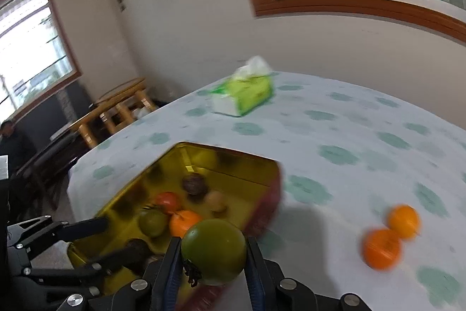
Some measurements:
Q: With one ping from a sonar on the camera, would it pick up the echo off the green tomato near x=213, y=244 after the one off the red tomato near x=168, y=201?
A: No
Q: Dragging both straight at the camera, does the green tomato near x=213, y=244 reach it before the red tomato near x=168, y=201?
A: Yes
